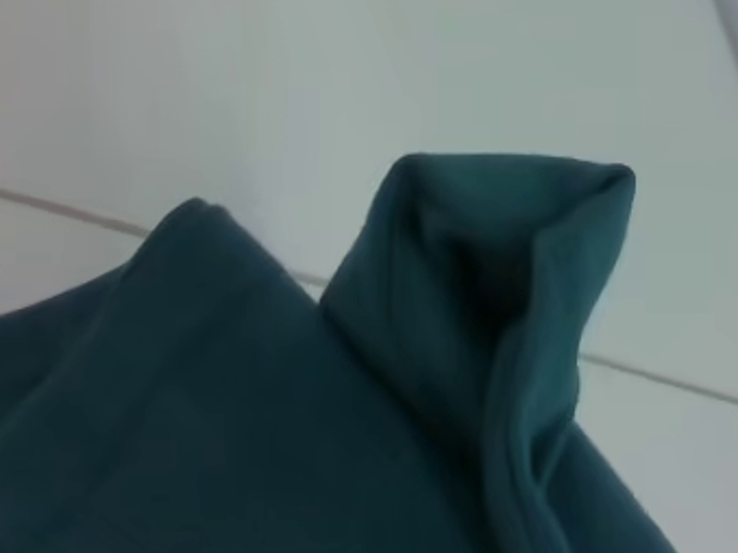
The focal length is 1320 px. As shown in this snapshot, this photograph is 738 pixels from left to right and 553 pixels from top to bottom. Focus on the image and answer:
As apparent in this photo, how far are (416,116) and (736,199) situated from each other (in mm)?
317

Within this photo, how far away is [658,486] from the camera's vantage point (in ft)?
1.936

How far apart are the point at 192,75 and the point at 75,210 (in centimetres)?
9.2

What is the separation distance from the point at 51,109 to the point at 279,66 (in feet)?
0.404

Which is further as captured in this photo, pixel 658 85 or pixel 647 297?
pixel 658 85

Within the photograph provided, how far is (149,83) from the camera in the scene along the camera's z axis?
459mm

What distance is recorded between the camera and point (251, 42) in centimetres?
51.3

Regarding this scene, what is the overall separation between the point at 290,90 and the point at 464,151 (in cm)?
10.8

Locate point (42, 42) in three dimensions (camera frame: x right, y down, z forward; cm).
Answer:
(-10.5, -7.6, 43.0)

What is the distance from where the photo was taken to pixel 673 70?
836mm

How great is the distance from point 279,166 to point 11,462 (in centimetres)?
18.7

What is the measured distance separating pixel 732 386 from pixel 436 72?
0.234 meters

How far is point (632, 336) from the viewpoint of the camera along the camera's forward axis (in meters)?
0.636

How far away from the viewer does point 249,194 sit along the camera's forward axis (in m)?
0.472

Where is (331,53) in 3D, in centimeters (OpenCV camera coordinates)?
(-1.6, -9.4, 55.2)

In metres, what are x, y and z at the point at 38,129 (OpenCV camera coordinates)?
(-0.102, -0.045, 0.412)

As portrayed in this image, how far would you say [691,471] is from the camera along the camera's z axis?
0.619 m

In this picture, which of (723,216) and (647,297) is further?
(723,216)

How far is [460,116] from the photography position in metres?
0.607

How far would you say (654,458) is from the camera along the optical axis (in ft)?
1.964
